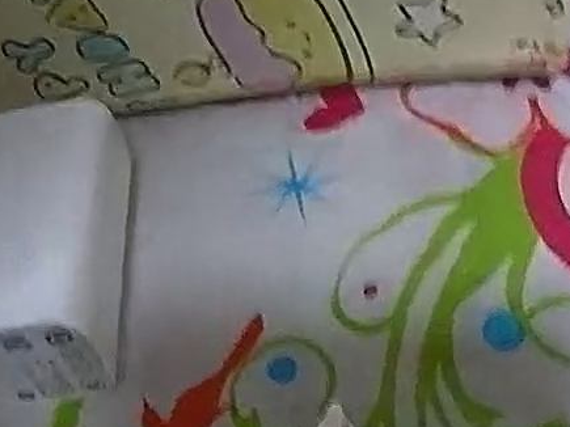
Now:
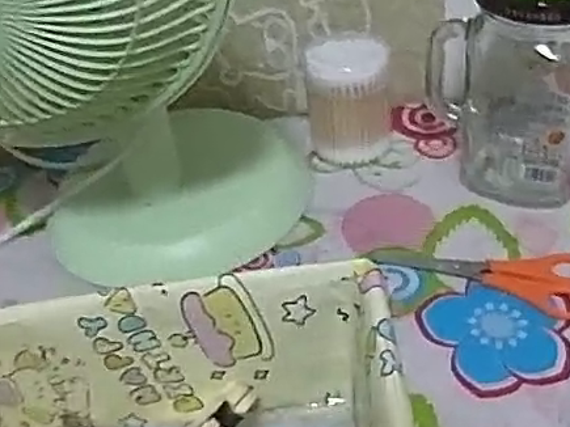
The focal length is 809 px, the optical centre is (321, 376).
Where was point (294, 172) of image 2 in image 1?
out of view
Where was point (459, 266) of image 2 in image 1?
out of view
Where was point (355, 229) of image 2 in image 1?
out of view
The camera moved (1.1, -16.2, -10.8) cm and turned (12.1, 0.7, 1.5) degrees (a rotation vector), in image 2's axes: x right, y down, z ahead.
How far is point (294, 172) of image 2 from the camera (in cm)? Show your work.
In image 1: out of view, so can't triangulate
Depth by eye ≈ 50.2 cm
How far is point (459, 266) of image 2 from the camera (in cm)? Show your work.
In image 1: out of view, so can't triangulate
Depth by eye ≈ 45.5 cm
